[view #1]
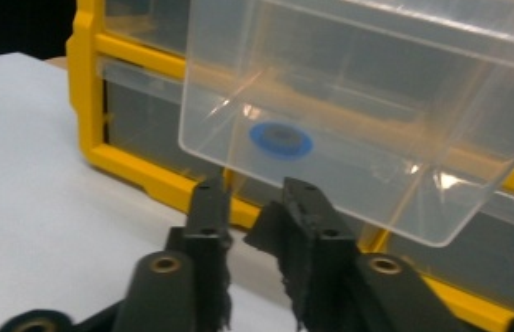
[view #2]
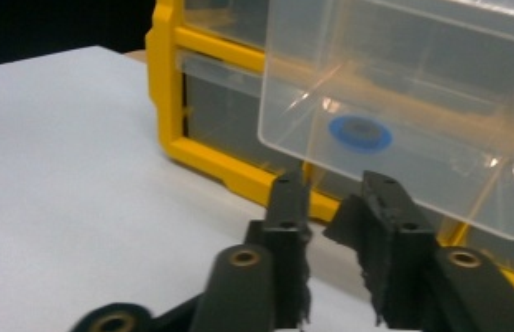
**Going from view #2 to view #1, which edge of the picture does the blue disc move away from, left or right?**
right

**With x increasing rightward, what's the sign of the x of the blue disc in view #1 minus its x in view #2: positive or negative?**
negative

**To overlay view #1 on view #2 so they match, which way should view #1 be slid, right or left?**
right

